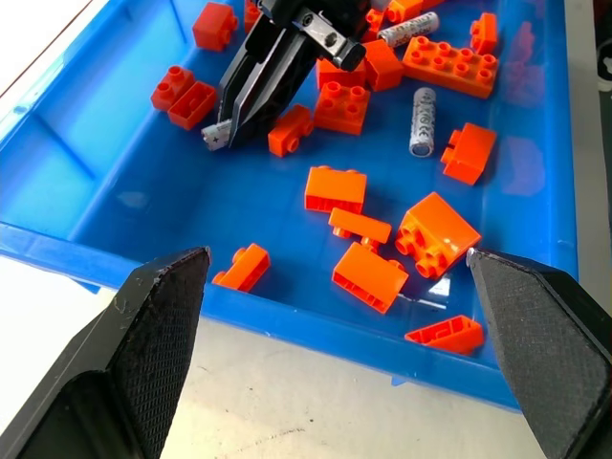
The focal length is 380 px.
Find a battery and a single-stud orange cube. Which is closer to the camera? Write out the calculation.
Battery: at (396, 35), depth ≈ 25.1 cm
Single-stud orange cube: at (332, 188), depth ≈ 19.2 cm
Depths: 19.2 < 25.1
Closer to the camera: single-stud orange cube
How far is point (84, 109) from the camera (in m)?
0.181
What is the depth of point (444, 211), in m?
0.170
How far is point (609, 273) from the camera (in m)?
0.192
